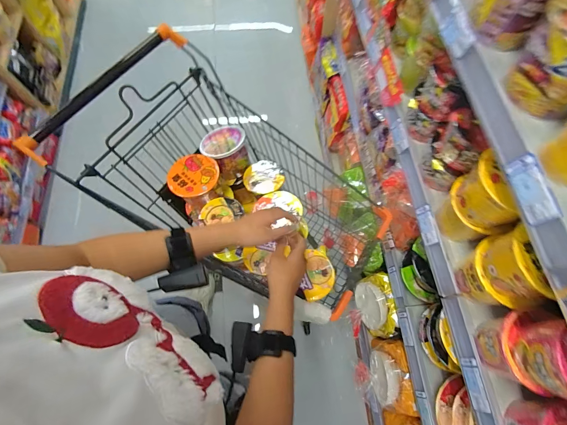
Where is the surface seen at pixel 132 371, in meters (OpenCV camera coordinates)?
(-0.116, 0.123, 0.225)

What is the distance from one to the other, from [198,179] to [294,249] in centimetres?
38.8

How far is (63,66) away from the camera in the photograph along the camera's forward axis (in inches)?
73.88

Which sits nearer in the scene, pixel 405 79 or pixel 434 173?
pixel 434 173

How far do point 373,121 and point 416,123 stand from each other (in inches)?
12.42

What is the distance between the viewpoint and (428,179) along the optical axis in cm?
69.6

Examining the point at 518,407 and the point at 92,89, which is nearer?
the point at 518,407

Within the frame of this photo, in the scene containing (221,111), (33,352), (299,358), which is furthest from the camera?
(299,358)

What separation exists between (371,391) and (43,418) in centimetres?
109.2

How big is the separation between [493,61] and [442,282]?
442 millimetres

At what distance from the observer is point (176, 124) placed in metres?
0.83

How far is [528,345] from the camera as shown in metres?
0.44

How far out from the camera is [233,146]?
2.758 feet

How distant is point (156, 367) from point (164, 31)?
0.85 meters

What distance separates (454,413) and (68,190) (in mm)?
2144

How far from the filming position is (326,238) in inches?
40.61

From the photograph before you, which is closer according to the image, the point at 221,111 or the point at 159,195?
the point at 159,195

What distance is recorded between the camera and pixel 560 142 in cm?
38.4

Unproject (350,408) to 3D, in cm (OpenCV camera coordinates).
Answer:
(42.3, 123.5, 178.8)

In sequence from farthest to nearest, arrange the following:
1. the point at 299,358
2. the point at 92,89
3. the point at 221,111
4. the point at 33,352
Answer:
the point at 299,358 > the point at 221,111 > the point at 92,89 > the point at 33,352

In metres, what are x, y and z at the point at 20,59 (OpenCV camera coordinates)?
(-1.331, -0.775, 1.559)

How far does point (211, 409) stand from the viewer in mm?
247

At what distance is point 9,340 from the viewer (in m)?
0.19
